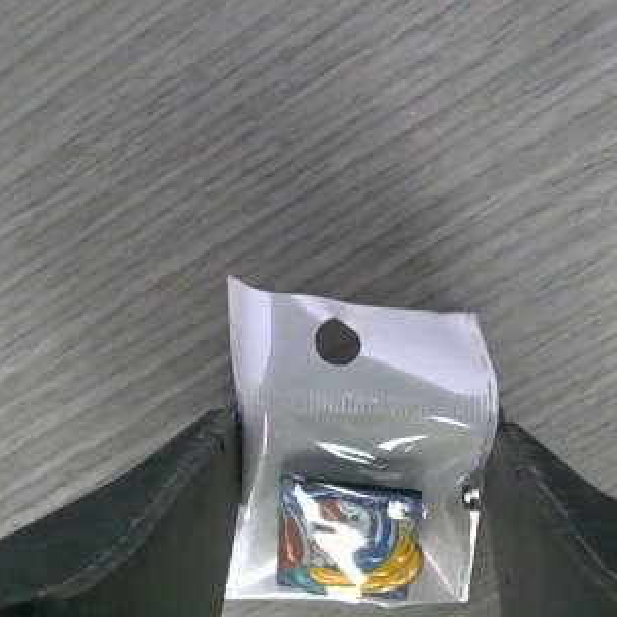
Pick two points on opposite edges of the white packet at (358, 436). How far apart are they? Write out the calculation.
Actual size ≈ 5.4 cm
Opposite edges: (350, 601), (365, 307)
Size in the image = sqrt((365 - 350)^2 + (601 - 307)^2) = 294 px
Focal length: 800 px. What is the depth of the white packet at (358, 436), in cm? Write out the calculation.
Distance from the camera = focal length * actual size / size in the image = 800 * 5.4 / 294 = 14.7 cm
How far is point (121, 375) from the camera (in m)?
0.153
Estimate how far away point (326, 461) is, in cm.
14.1
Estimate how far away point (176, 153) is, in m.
0.143
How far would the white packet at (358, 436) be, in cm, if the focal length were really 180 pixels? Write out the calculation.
Distance from the camera = focal length * actual size / size in the image = 180 * 5.4 / 294 = 3.3 cm
